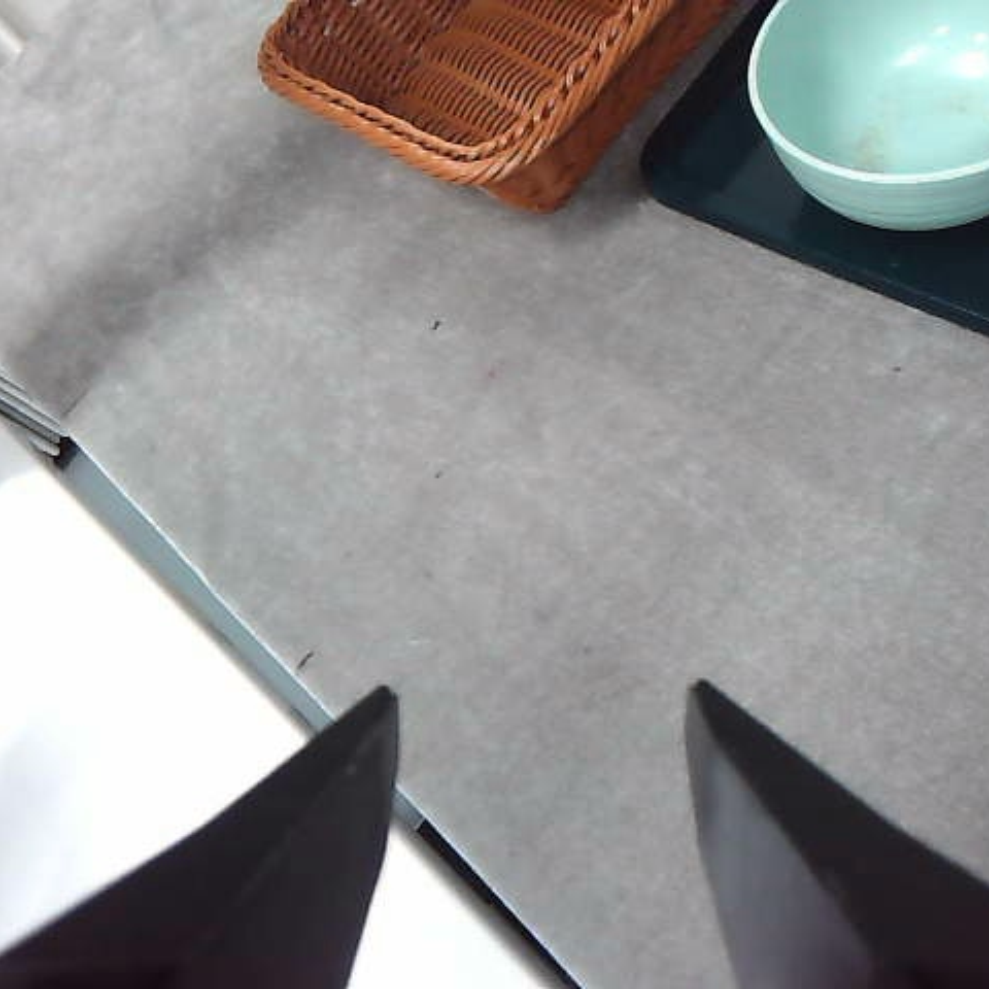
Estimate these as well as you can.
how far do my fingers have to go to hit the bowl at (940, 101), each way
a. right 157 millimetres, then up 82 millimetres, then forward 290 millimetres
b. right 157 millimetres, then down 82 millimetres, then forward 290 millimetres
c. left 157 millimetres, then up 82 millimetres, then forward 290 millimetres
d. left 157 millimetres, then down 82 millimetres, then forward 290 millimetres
a. right 157 millimetres, then up 82 millimetres, then forward 290 millimetres
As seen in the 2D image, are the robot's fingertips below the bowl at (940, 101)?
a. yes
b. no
a. yes
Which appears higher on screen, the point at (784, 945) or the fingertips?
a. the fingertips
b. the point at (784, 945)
a. the fingertips
